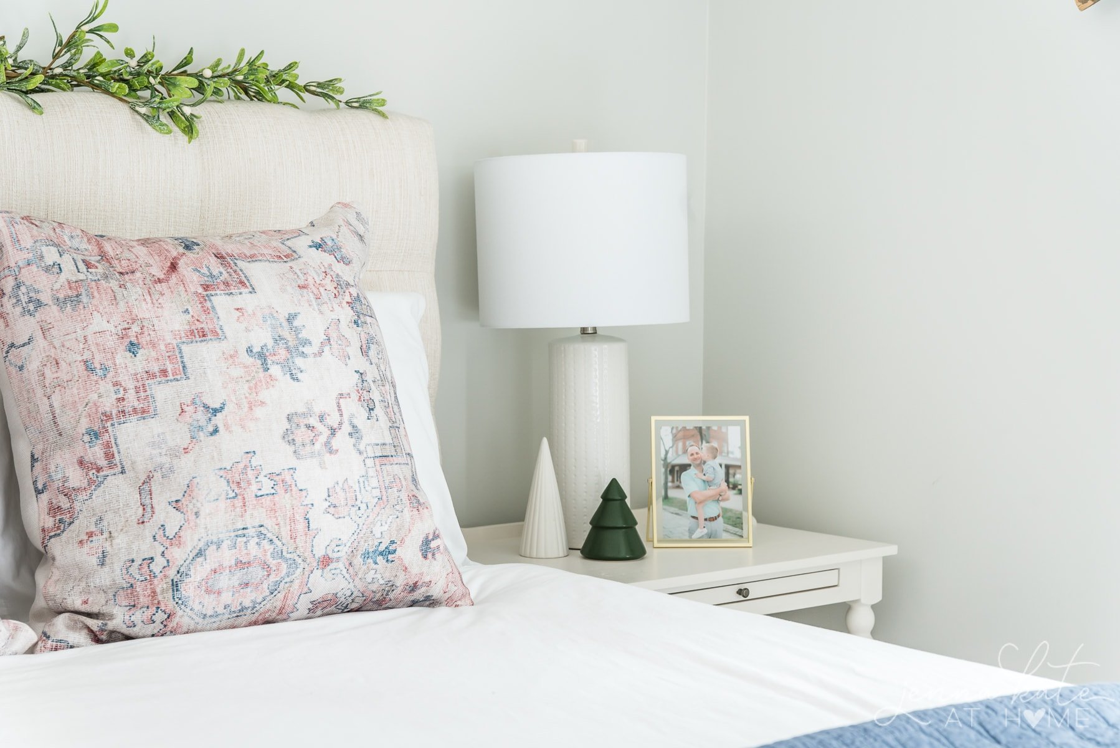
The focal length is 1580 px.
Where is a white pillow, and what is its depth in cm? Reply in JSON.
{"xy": [418, 406], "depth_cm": 205.2}
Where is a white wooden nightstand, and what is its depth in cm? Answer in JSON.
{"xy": [731, 570], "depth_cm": 227.3}
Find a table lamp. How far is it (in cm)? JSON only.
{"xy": [586, 286], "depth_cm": 232.8}
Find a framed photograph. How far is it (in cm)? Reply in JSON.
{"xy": [701, 481], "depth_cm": 244.2}
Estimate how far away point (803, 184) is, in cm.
265.2
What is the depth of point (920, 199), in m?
2.462
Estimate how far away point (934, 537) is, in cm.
246.9
